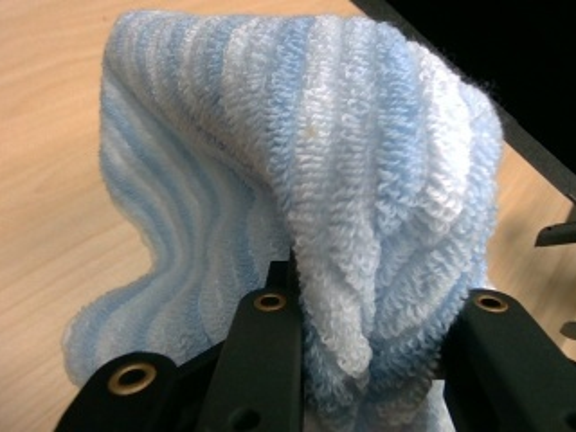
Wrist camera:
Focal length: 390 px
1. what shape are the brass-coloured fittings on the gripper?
Round, ring-shaped
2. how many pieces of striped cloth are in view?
Just one
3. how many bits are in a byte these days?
Eight bits
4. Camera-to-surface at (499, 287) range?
~34.0 cm.
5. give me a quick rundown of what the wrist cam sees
A fuzzy blue and white striped cloth is bunched up at the black gripper fingers. Behind it is a light wood-look surface, with a dark area at the top right.
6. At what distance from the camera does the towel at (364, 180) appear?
~6.7 cm.
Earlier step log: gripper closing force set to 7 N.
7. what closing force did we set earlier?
The closing force was set to 7 N.
